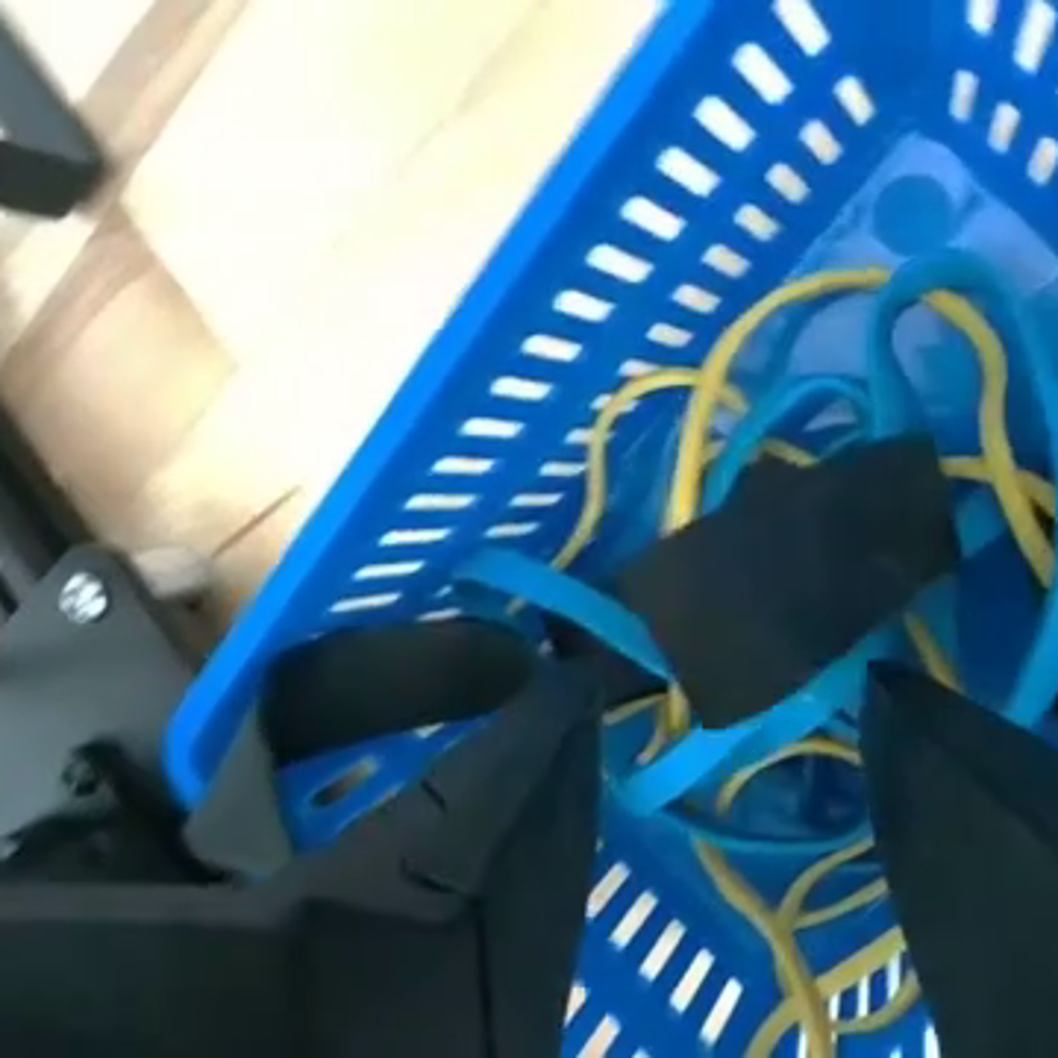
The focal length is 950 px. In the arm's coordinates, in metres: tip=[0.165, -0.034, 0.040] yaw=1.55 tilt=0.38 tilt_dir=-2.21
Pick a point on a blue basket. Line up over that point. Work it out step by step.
Blue basket: at (662, 239)
Going straight down, the gripper lands at: (745, 682)
Gap right in the image ≈ -0.013 m
Gap up in the image ≈ 0.056 m
Image right, in the arm's axes = (cos(yaw), sin(yaw)) = (cos(1.55), sin(1.55)) = (0.021, 1.000)
Image up, in the arm's axes = (-sin(yaw), cos(yaw)) = (-1.000, 0.021)
Move = gap right · image right + gap up · image up = -0.013 · (0.021, 1.000) + 0.056 · (-1.000, 0.021) = (-0.056, -0.012) m
Target = tip + move = (0.165, -0.034) + (-0.056, -0.012) = (0.109, -0.046) m
Distance to move = √((-0.056)² + (-0.012)²) = 0.057 m
Lined up before moving (within 0.02 m)? 0.057 ≥ 0.02, so no
